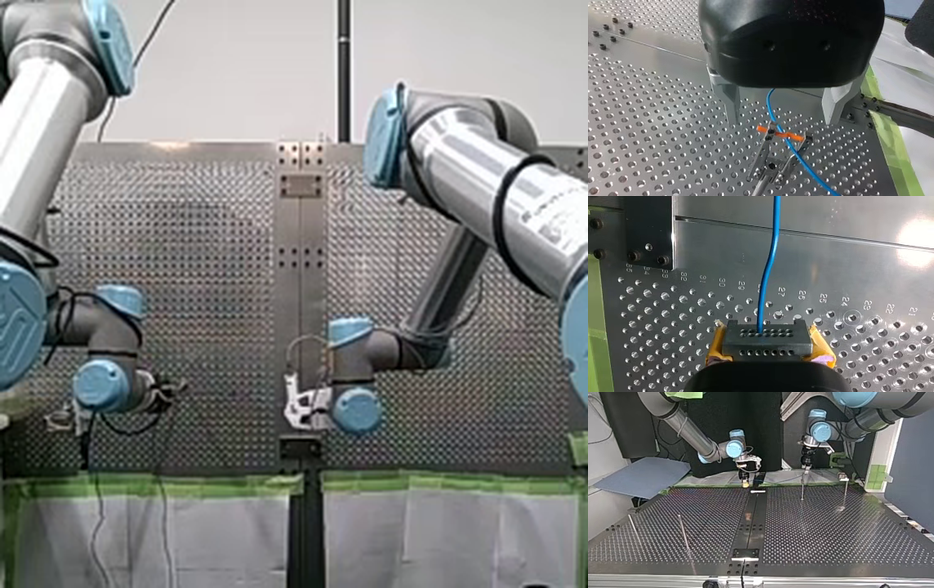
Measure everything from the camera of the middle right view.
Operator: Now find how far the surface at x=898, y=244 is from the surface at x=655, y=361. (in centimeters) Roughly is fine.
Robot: 28 centimeters
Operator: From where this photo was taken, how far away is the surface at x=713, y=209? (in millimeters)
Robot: 222 millimeters
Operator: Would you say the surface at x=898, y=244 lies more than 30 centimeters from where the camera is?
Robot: no
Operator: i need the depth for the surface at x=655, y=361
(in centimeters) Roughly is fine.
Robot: 29 centimeters
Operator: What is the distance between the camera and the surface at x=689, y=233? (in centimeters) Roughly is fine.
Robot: 23 centimeters
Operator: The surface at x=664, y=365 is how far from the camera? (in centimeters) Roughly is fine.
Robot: 29 centimeters
